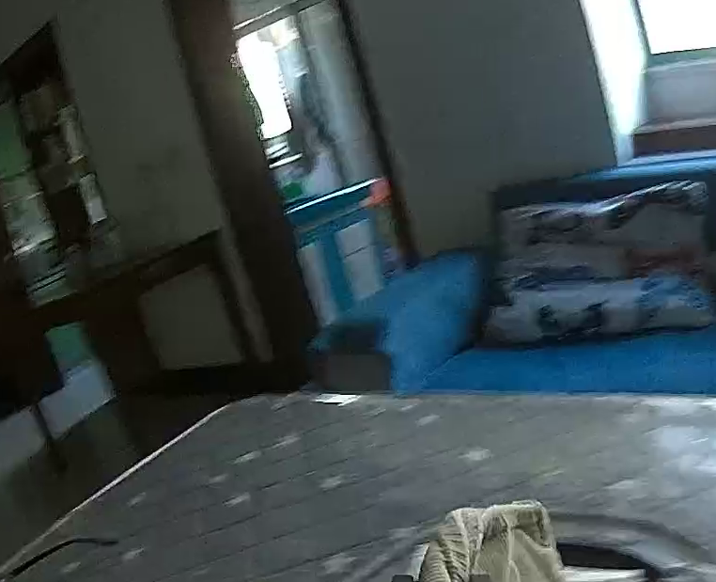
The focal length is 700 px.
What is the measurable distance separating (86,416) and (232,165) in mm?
1865

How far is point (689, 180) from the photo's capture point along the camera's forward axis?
1.749 metres

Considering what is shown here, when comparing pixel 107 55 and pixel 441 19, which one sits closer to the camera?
pixel 441 19

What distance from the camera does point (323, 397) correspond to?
883mm

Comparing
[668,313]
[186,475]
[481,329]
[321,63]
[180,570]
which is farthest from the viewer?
[321,63]

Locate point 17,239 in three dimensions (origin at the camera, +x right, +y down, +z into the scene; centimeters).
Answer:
(-225.4, -42.5, 426.3)

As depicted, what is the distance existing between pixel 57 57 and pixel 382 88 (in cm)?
198.7

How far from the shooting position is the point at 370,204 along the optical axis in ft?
13.090

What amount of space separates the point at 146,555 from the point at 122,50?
2.910 metres

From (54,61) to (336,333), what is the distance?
104.82 inches

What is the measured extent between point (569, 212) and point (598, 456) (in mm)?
1449

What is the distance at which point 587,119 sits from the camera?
201.2cm

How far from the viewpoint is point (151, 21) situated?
9.385ft

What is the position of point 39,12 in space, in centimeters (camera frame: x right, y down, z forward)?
(-168.4, -152.8, 323.3)

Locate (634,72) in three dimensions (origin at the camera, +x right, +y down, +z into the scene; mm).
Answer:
(971, -832, 2334)

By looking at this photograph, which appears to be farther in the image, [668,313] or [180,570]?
[668,313]

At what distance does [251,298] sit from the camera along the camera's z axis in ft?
9.926

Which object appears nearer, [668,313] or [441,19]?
[668,313]

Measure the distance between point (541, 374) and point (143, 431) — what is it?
2.247 m

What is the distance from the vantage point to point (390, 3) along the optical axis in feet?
7.326

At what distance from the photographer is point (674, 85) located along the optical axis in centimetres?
232.2

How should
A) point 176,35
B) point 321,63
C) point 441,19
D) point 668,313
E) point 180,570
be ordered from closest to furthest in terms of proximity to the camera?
point 180,570 < point 668,313 < point 441,19 < point 176,35 < point 321,63

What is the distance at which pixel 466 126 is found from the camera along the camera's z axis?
7.298 feet
